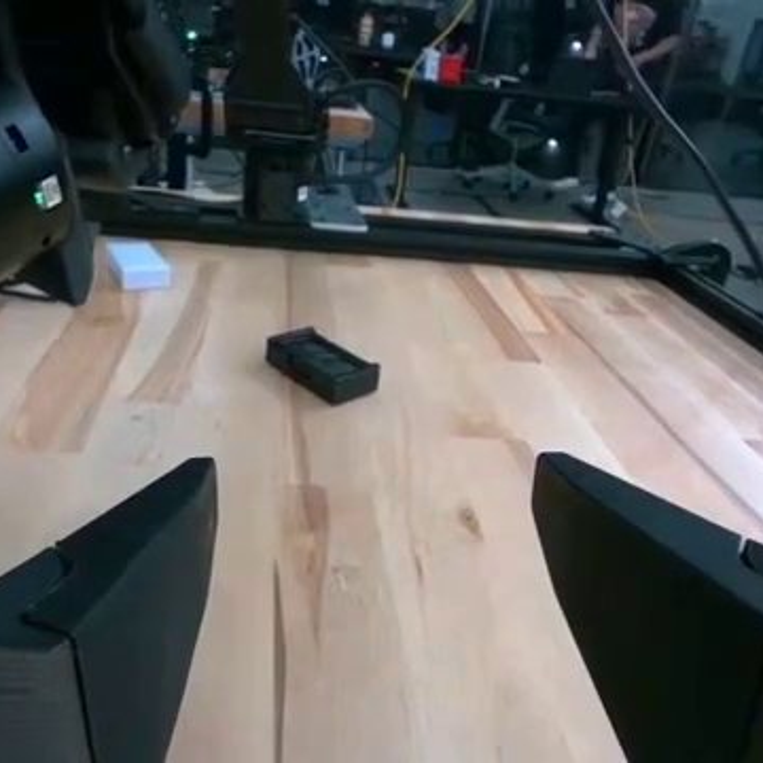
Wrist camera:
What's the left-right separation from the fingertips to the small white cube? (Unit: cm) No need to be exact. 15 cm to the left.
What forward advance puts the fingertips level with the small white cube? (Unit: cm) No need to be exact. Approx. 39 cm.
